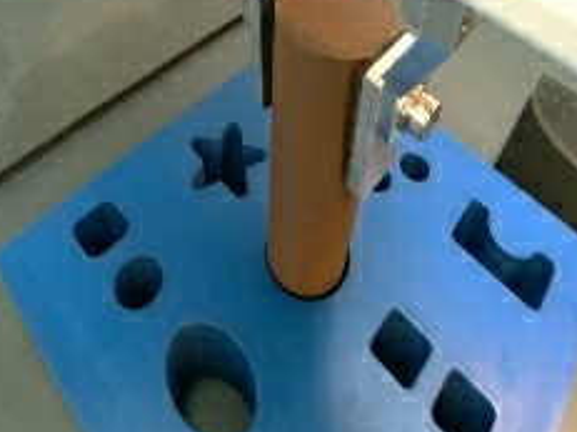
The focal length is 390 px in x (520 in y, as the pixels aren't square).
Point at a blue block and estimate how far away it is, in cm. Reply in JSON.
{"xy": [435, 383], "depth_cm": 17.2}
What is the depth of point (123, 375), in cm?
16.3
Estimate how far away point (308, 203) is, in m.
0.15
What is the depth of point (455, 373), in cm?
17.7
